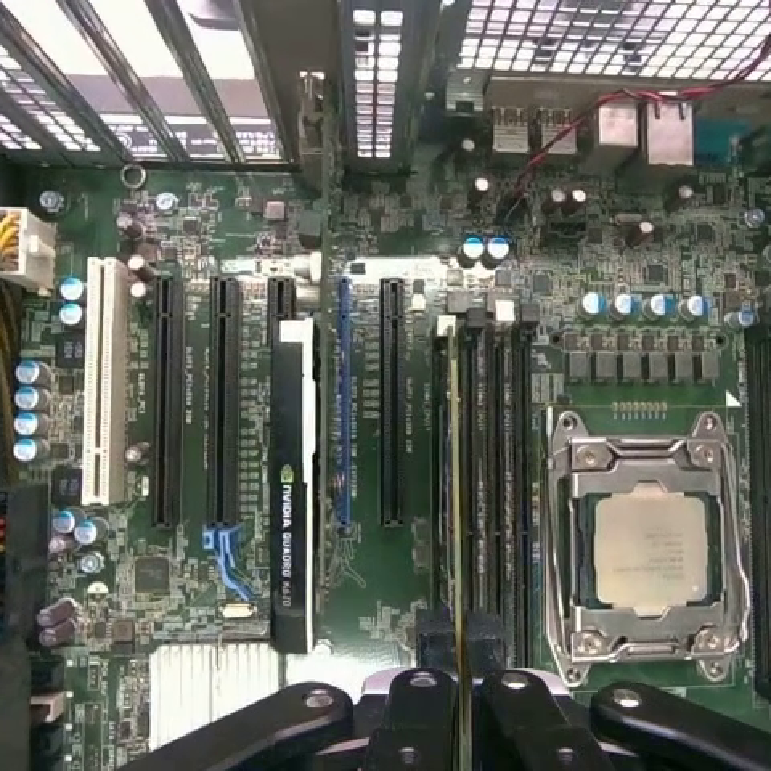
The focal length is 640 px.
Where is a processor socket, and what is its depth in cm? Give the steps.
Position in the image: (646, 551)
Edges: (640, 436), (648, 659)
Apparent span = √((648 − 640)² + (659 − 436)²) = 223 px
Actual span ≈ 8.3 cm
Depth = focal length × actual span ÷ apparent span = 640 × 8.3 ÷ 223 = 23.8 cm
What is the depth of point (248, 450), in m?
0.233
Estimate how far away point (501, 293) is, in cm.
24.3
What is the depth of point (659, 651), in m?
0.236
